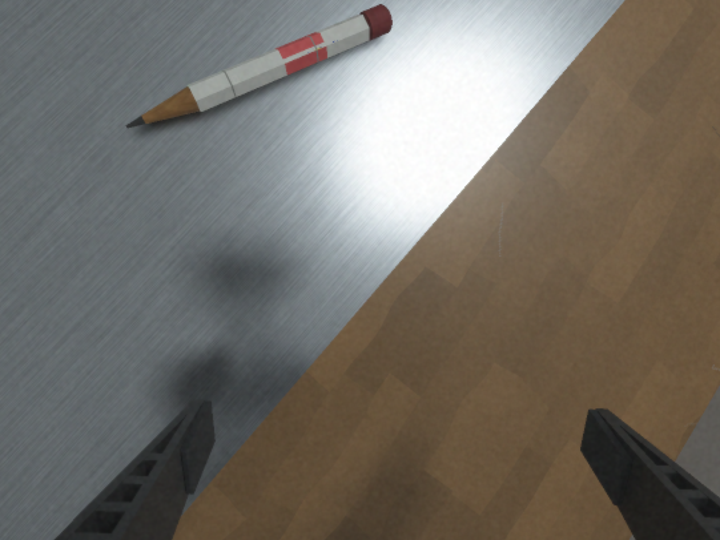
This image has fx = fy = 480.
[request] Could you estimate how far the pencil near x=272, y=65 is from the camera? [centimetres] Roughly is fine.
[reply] 15 centimetres
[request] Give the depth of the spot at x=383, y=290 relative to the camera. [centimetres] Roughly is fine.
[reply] 16 centimetres
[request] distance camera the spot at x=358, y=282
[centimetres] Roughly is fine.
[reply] 16 centimetres
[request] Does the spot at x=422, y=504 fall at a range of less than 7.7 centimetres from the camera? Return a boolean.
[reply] False
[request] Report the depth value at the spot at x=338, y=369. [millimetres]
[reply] 159 millimetres
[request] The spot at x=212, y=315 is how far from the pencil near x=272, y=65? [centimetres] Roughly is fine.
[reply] 8 centimetres
